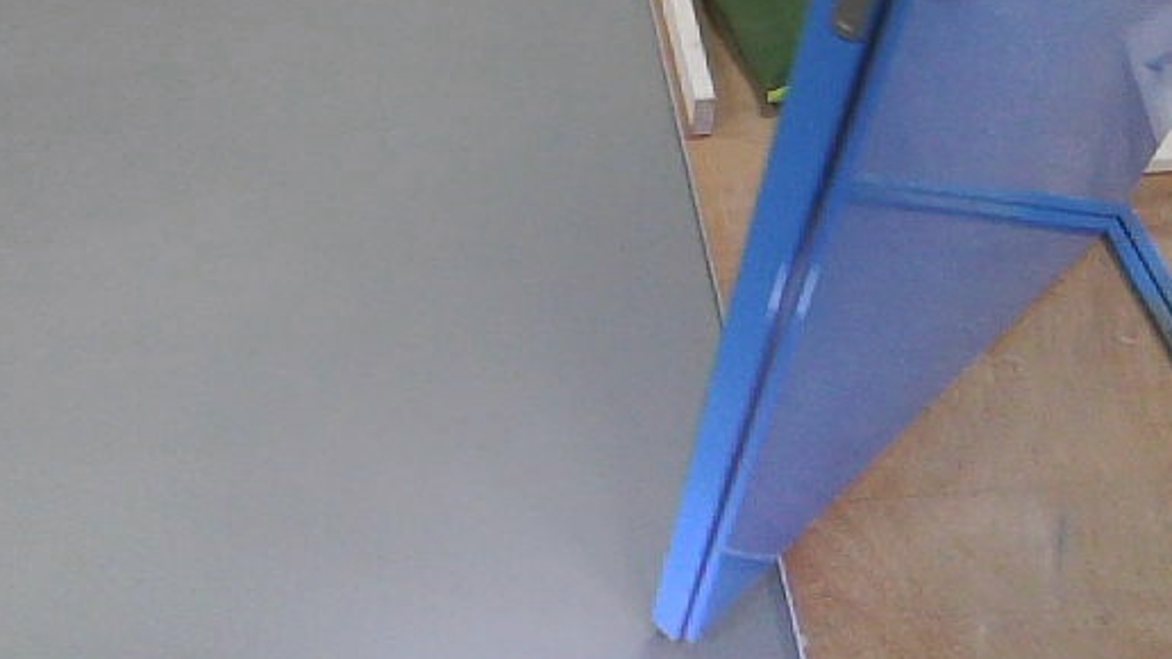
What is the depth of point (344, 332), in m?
1.57
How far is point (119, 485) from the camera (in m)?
1.44
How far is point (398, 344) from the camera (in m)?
1.56
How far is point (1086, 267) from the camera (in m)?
1.61
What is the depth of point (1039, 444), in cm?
141.9
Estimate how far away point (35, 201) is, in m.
1.76
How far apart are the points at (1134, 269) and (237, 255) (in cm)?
129.2
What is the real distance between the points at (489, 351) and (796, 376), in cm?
66.1
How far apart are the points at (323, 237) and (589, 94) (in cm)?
50.9
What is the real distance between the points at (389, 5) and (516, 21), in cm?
23.3
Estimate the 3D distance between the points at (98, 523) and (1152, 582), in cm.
125.8
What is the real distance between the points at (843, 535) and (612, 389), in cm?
34.4
